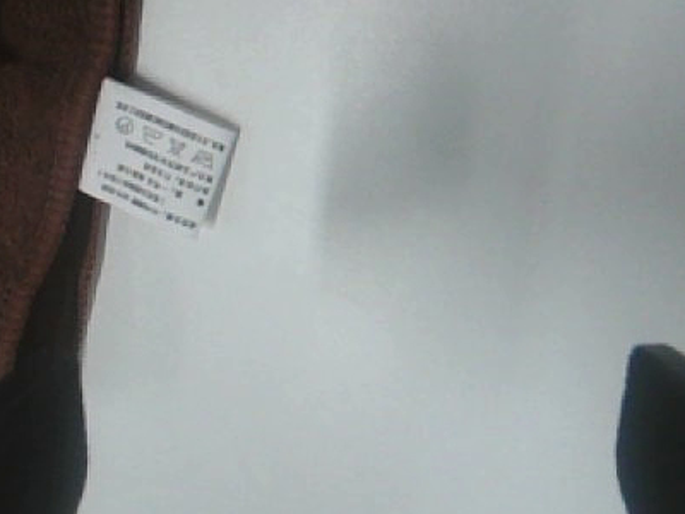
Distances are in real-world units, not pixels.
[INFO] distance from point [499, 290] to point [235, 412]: 7cm
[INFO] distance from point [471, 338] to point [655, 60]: 6cm
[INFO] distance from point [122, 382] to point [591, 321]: 10cm
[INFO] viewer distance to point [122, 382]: 19cm
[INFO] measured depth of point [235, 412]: 19cm
